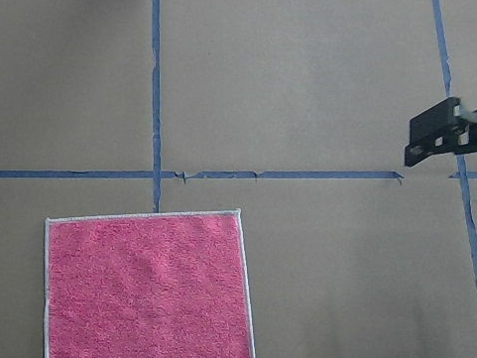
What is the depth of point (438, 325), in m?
0.827
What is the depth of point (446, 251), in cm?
86.1
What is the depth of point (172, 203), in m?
0.886
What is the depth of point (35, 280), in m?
0.847
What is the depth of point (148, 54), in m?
0.965
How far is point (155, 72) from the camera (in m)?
0.951
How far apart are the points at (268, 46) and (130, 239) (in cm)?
34.9
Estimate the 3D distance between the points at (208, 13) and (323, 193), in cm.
31.6
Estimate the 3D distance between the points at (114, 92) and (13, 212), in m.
0.215
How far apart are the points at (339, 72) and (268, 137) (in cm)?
14.2
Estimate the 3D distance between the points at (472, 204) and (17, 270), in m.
0.582
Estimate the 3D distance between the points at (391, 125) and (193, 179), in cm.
27.9
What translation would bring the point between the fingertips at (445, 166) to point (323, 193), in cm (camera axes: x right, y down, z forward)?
-9.0, 1.3, 16.9
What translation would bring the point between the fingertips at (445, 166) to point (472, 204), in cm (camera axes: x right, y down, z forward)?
10.0, 2.8, 16.6
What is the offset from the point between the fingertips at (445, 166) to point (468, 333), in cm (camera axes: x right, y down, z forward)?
6.8, 18.6, 10.3
